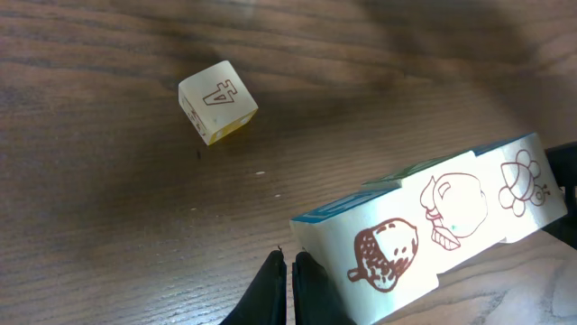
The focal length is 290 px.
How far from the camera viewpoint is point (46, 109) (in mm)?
149

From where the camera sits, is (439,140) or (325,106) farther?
(439,140)

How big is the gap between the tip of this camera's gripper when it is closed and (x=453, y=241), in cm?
5.6

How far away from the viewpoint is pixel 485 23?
285mm

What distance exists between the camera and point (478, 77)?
269mm

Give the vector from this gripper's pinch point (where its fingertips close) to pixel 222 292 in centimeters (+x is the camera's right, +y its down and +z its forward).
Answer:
(-3.8, 3.9, 6.9)

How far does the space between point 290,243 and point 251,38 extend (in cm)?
13.6

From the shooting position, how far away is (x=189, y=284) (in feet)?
0.522

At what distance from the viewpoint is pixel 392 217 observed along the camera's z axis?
90 millimetres

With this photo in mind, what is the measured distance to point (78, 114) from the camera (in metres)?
0.154

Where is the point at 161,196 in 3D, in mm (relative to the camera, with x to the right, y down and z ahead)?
(-71, 18, 161)

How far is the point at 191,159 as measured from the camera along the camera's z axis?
0.170m

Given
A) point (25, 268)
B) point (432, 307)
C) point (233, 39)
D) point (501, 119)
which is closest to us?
point (25, 268)

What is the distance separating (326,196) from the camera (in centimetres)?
19.6

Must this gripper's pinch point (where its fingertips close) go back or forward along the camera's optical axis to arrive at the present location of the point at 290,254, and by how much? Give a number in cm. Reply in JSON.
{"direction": "forward", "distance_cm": 8.6}

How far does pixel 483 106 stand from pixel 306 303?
0.915 ft

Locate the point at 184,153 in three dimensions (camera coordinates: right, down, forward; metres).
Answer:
(-0.061, -0.006, 0.169)

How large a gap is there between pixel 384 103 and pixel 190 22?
0.148 meters

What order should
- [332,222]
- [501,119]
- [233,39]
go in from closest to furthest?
1. [332,222]
2. [233,39]
3. [501,119]

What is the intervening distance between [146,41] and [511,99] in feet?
1.044

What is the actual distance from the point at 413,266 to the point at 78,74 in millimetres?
184

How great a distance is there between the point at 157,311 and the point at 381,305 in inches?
4.88

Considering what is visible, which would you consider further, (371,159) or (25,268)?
(371,159)

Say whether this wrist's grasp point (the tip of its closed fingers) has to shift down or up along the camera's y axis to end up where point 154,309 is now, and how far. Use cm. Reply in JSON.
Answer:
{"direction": "down", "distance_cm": 4.3}

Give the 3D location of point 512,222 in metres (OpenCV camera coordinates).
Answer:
(0.077, 0.020, 0.100)

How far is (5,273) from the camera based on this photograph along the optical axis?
5.28 inches
